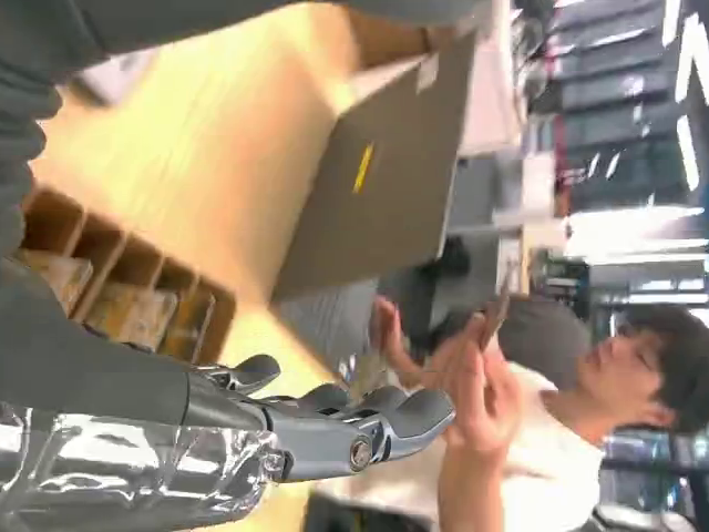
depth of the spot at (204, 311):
29.2 cm.
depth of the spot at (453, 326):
204.2 cm.
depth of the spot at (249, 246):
55.5 cm.
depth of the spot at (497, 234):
287.4 cm.
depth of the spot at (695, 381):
78.4 cm.
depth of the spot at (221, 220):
50.9 cm.
